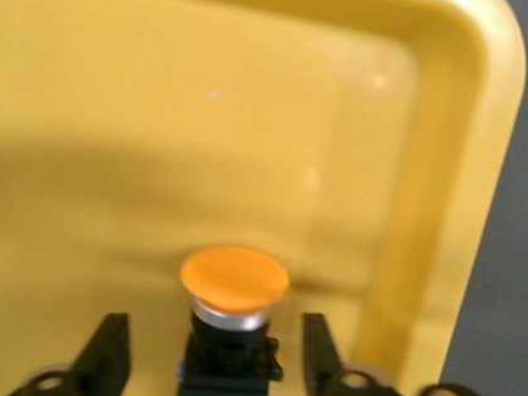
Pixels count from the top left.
the orange-yellow button width (real)	37 mm
the orange-yellow button depth from viewpoint	168 mm
depth reading for the yellow tray	181 mm
